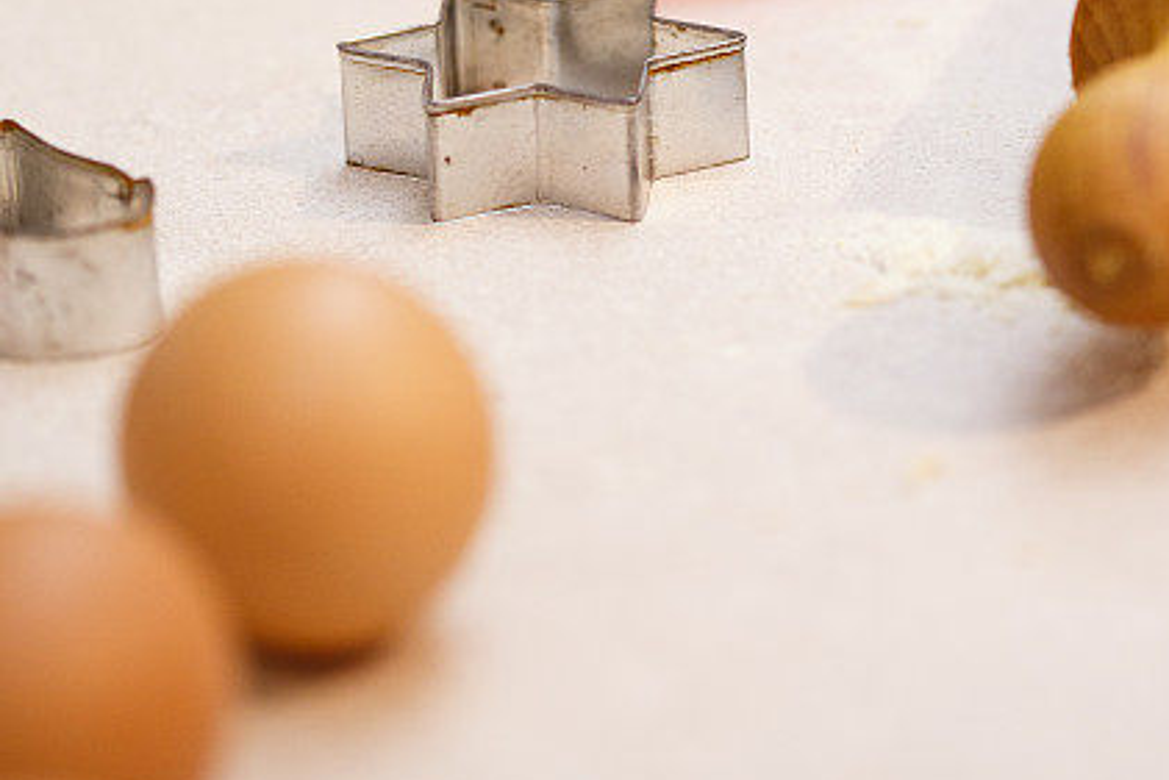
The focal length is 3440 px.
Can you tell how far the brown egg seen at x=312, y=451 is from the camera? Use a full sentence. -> Relative to the camera, the brown egg seen at x=312, y=451 sits at a depth of 350 mm.
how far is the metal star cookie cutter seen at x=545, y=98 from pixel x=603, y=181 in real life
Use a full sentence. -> Measured point to point, pixel x=603, y=181 and the metal star cookie cutter seen at x=545, y=98 are 13 mm apart.
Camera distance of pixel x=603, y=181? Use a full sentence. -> The distance between the lens and pixel x=603, y=181 is 432 mm.
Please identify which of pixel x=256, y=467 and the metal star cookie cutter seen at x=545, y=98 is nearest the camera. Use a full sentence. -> Of the metal star cookie cutter seen at x=545, y=98 and pixel x=256, y=467, the one nearer the lens is pixel x=256, y=467.
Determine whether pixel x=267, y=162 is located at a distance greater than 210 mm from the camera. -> Yes
